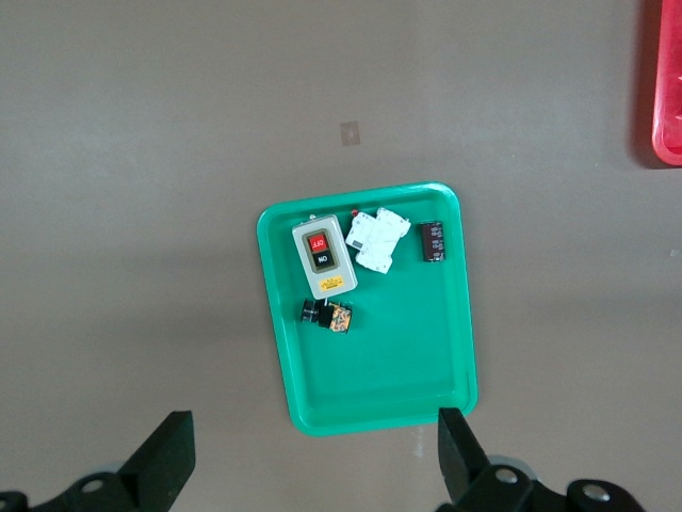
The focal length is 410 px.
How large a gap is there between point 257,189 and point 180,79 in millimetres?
169

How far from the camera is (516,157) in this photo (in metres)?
0.539

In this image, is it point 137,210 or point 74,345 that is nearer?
point 137,210

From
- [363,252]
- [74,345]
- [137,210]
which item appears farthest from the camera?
[74,345]

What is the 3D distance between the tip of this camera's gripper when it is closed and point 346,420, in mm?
450

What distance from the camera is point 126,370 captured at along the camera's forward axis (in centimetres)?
60.2

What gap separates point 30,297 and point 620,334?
0.841 metres

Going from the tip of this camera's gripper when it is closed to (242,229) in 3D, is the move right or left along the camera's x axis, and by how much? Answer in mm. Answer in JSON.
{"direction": "left", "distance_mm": 128}

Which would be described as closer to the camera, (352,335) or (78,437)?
(352,335)

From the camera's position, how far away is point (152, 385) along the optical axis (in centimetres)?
60.5

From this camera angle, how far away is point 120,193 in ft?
1.825

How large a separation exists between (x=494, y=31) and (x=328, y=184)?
0.924 feet

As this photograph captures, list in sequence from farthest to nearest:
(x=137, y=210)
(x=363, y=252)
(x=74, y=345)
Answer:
(x=74, y=345) → (x=137, y=210) → (x=363, y=252)

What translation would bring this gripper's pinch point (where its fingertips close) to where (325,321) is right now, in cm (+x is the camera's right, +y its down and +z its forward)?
(-1.5, 1.9, 38.6)

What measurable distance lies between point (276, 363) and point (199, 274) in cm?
16.6

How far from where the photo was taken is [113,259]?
0.573 metres

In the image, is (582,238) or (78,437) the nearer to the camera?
(582,238)

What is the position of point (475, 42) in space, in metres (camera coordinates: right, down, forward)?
(0.165, -0.275, 0.515)

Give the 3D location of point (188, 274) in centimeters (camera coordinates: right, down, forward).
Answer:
(-21.8, 1.9, 57.4)

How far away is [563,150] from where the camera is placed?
0.537 metres

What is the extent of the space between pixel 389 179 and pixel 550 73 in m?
0.243

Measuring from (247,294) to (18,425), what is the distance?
1.351 ft

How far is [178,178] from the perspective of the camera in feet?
1.809

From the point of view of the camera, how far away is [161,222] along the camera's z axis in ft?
1.844

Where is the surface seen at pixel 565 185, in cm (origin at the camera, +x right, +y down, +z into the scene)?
(29.3, -10.0, 54.4)

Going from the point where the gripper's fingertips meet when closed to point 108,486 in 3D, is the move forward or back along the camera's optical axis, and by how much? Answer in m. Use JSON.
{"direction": "back", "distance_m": 0.062}

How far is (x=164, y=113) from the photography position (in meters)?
0.537
